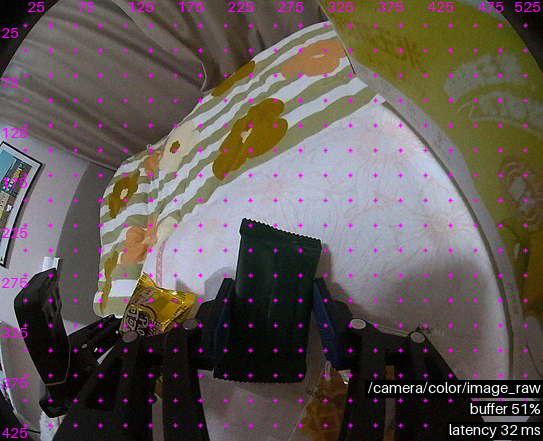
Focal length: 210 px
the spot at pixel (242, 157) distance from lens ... 52.2 centimetres
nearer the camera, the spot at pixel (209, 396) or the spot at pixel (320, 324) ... The spot at pixel (320, 324)
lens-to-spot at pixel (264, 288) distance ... 10.6 centimetres
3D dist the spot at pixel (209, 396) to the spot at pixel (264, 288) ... 16.2 centimetres
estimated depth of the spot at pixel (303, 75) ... 49.7 centimetres
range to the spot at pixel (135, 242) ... 71.2 centimetres
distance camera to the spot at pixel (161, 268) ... 26.7 centimetres
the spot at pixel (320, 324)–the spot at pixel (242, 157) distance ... 50.2 centimetres
